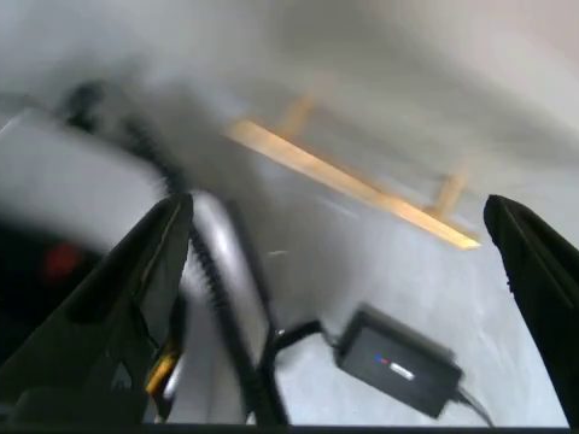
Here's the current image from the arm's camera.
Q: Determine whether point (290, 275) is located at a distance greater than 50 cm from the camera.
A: yep
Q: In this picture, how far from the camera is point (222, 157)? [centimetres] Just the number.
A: 64.6
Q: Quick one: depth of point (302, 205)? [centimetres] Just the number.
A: 65.3
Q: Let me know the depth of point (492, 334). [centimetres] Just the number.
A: 67.7
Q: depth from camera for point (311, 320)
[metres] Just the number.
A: 0.695
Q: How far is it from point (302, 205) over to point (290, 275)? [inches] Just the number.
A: 4.9
